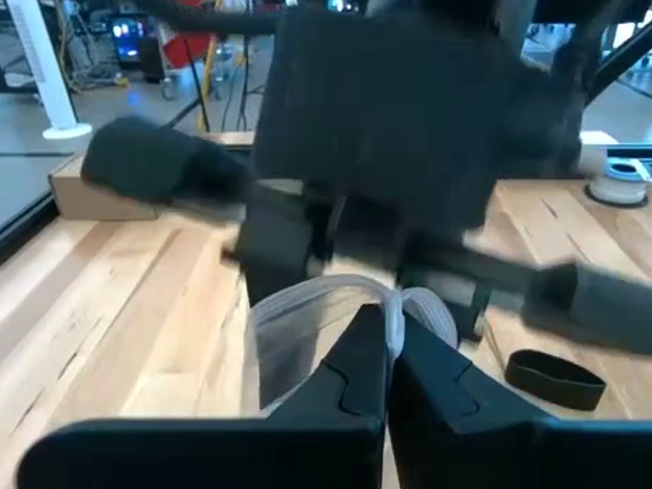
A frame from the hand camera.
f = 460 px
Estimate the real-world distance between pixel (543, 280) and pixel (17, 63). (Unit: centimetres) It's about 442.4 centimetres.
How far away does pixel (422, 364) sit from the point where this was shot? (Unit: centimetres) The camera is 7.4 centimetres from pixel (422, 364).
am i right that pixel (215, 292) is further from camera than pixel (537, 283)
(yes/no) Yes
Pixel (534, 367) is how far from the camera? (Unit: centimetres) It's 27.9 centimetres away.
Distance of pixel (543, 280) from the lens? (Unit: centimetres) That's 12.7 centimetres.
Of pixel (58, 122) and pixel (17, 63), which one is farther from the camera? It would be pixel (17, 63).
What distance is there between pixel (422, 364) and pixel (537, 283)? (Unit: centimetres) ~7.1 centimetres
